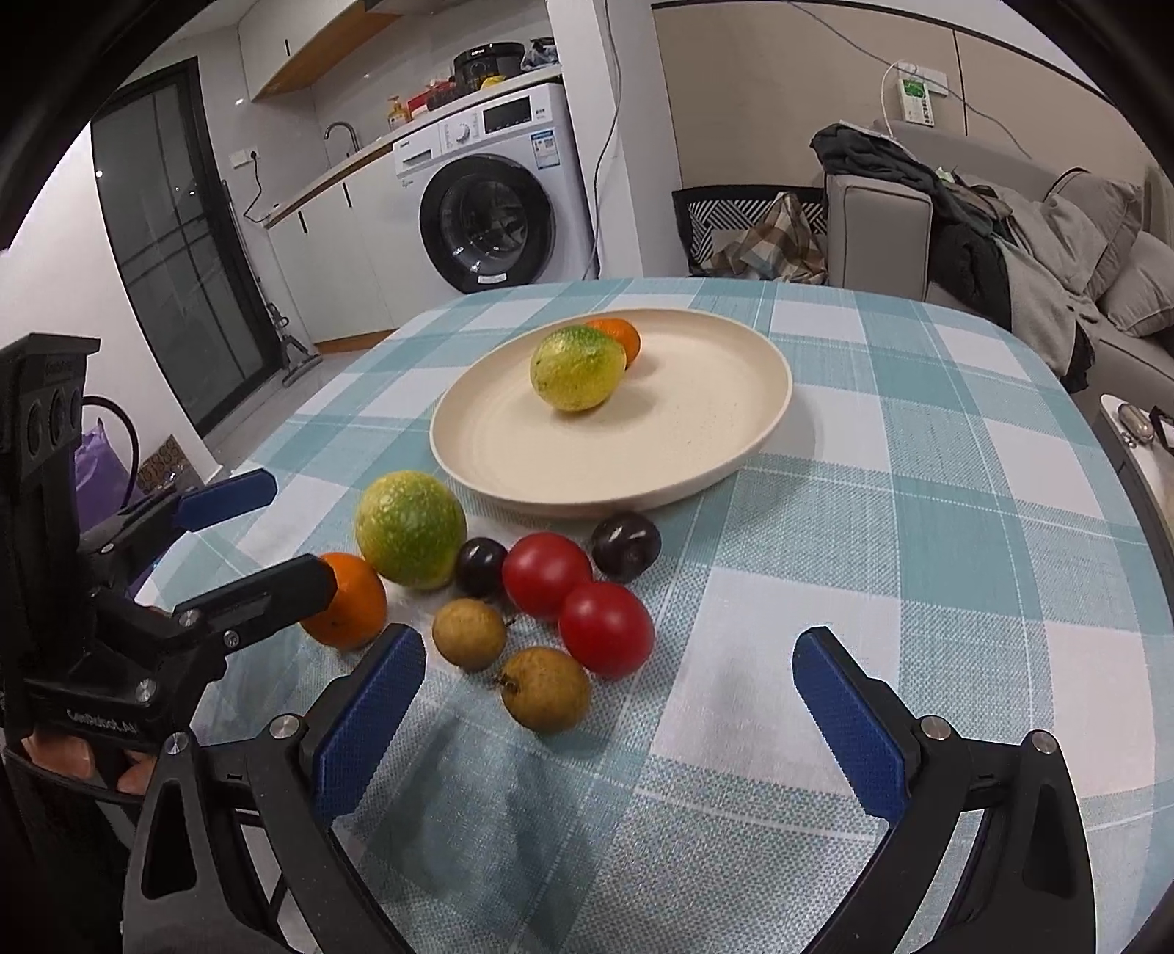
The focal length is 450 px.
For a two-finger grasp, how wide is the dark purple fruit located at (625, 544)? Give it in millimeters. Answer: 25 millimetres.
distance camera the cream plate
Give it in millimeters. Answer: 245 millimetres.
For the dark purple fruit located at (625, 544) and the washing machine, whose distance to the camera is larger? Answer: The washing machine.
